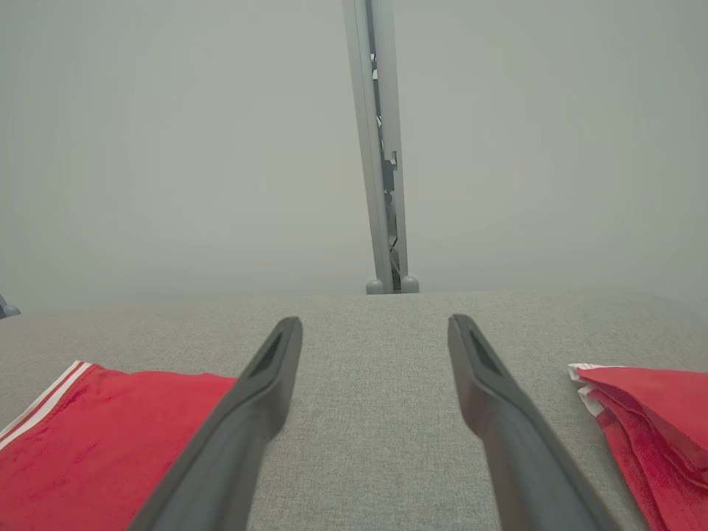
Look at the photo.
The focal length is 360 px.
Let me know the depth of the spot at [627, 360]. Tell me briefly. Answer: The spot at [627, 360] sits about 31.9 centimetres away.
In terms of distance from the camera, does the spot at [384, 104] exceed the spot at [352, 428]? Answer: yes
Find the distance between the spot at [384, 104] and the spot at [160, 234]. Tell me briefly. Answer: That's roughly 54.1 centimetres.
